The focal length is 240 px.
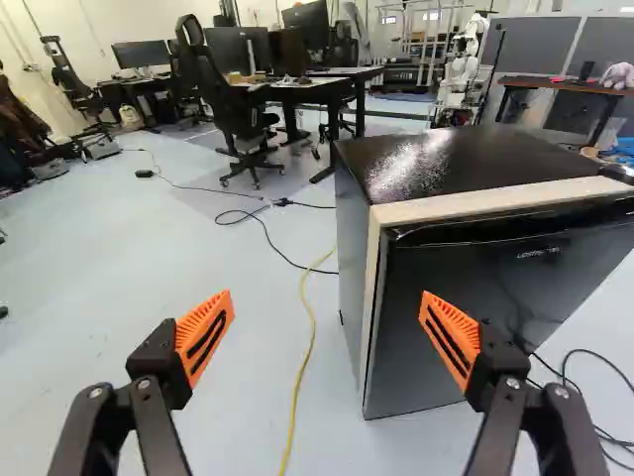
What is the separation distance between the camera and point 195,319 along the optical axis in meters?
0.142

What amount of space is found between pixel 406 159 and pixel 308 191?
5.541ft

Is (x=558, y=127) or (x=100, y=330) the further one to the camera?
(x=558, y=127)

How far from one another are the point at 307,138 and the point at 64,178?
3.091 m

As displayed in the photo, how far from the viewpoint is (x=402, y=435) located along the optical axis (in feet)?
2.468

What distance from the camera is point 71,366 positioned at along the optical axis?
0.996 m

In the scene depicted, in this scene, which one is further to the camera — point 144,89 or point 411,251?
point 144,89

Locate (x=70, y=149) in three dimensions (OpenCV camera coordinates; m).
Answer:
(-3.688, -1.415, 3.305)

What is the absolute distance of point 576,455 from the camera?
76mm

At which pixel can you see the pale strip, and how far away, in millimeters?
(495, 202), 344 millimeters

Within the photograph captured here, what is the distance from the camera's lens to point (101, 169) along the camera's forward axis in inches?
118.45

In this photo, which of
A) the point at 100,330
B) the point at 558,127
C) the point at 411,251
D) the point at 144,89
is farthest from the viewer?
the point at 144,89

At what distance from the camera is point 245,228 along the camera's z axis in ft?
5.658

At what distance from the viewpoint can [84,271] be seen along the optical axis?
4.863 ft

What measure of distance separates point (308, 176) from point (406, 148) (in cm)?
195.7

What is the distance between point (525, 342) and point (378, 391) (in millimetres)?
386

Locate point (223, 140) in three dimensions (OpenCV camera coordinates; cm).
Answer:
(-156.7, -162.6, 359.1)

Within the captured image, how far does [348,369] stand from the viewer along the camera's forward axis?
0.920 m

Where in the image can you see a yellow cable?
(312, 333)

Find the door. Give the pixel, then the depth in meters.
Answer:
(495, 282), 0.385 meters
